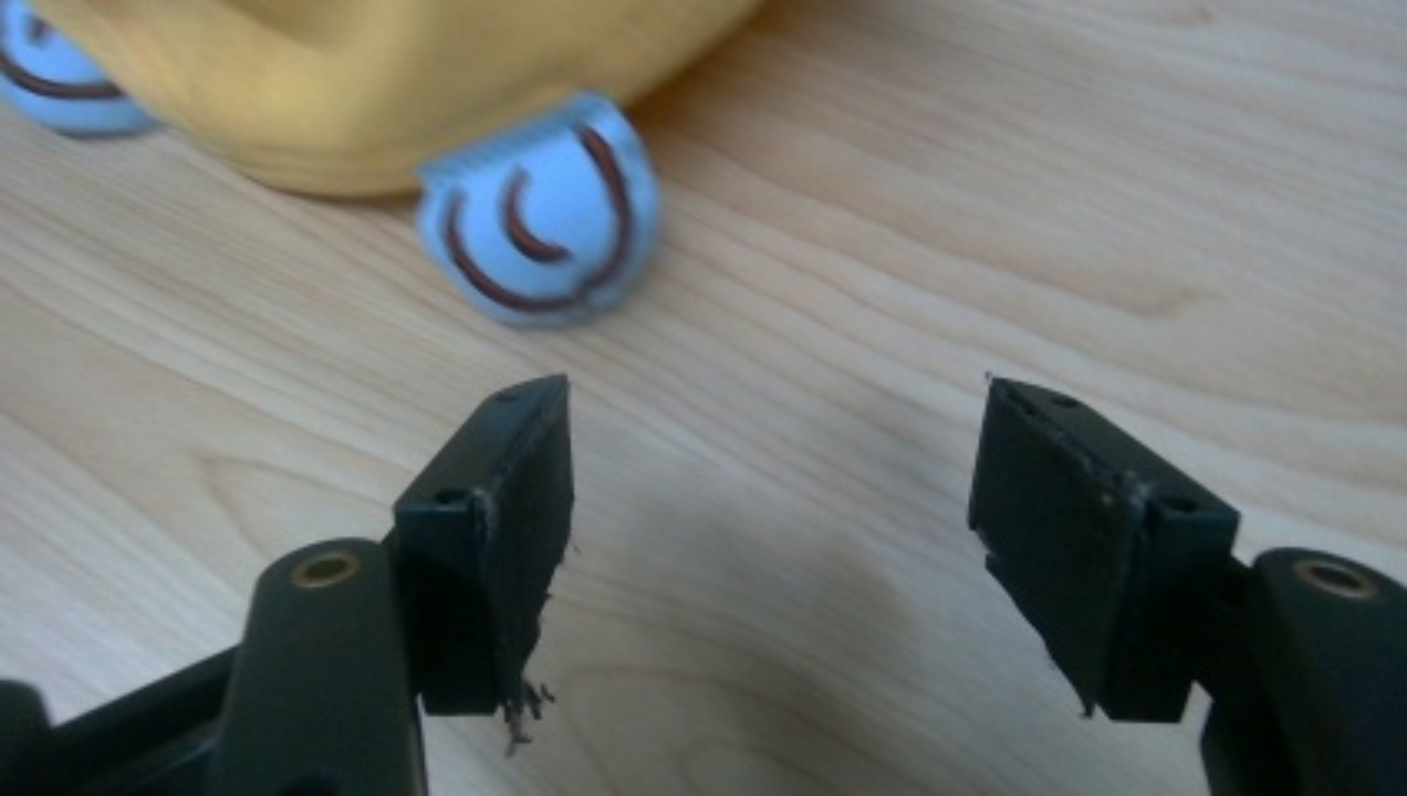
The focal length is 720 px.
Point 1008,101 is 0.0 centimetres above the table.
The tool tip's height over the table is 2.1 centimetres.
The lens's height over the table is 12.4 centimetres.
